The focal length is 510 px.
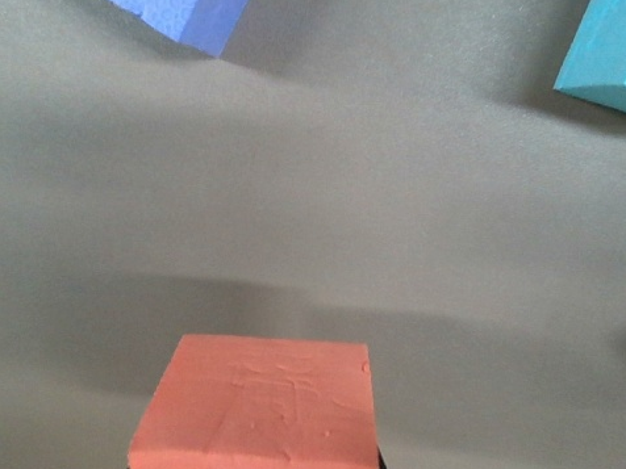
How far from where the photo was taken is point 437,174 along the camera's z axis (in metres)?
0.23

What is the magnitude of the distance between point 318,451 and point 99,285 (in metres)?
0.17

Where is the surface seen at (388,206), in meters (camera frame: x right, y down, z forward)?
(0.034, -0.012, 0.235)

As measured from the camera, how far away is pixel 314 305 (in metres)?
0.25

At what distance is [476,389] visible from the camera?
0.26 m

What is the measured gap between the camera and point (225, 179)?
0.24 meters

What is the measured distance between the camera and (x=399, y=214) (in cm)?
23.6

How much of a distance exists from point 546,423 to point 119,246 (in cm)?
23.4

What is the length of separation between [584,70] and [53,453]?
326 mm

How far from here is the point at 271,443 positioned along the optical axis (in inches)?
4.68

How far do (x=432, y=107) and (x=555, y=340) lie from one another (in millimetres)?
128

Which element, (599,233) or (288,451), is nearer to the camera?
(288,451)

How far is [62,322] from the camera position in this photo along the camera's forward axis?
10.21 inches

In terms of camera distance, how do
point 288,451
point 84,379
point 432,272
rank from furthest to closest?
point 84,379, point 432,272, point 288,451

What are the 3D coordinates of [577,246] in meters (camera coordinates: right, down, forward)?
(0.121, 0.006, 0.235)

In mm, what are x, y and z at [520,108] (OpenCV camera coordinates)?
(88, -53, 222)

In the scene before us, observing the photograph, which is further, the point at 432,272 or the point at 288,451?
the point at 432,272

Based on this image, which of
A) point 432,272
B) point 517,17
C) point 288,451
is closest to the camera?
point 288,451

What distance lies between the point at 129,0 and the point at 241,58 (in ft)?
0.21

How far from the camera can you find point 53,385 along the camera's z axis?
10.60 inches

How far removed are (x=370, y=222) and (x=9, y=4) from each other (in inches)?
7.31

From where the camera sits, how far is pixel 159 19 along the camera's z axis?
0.547ft

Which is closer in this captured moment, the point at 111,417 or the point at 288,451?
the point at 288,451
